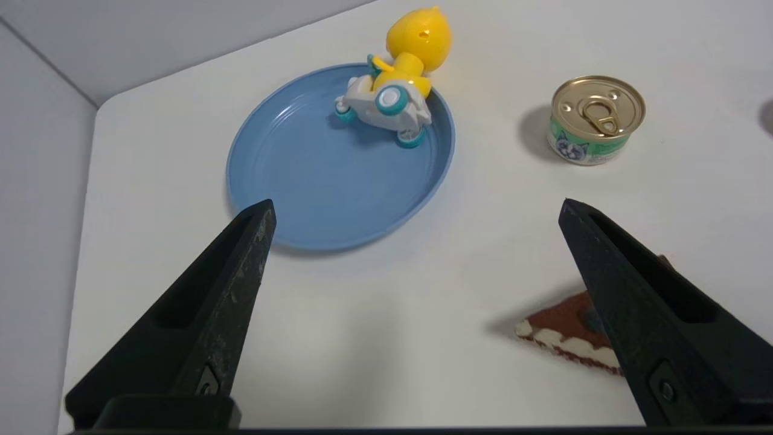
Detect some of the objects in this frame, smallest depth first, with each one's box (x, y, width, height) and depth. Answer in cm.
- chocolate cake slice: [515, 291, 108, 84]; 21.3 cm
- small tin can: [547, 76, 99, 90]; 28.9 cm
- yellow and white toy: [336, 7, 116, 141]; 29.8 cm
- blue plate: [226, 63, 229, 188]; 33.9 cm

